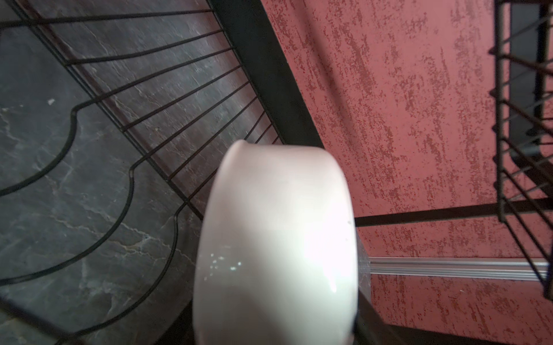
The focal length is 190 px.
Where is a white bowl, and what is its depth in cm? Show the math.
Position in the image: (296, 236)
Endpoints: (199, 242), (355, 242)
Span in pixels = 355 - 199 = 156 px
Actual span ≈ 5.1 cm
Depth = focal length × actual span / span in pixels = 190 × 5.1 / 156 = 6.2 cm
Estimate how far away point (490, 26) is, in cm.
28.0
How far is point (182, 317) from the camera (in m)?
0.061
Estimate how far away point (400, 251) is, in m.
0.568
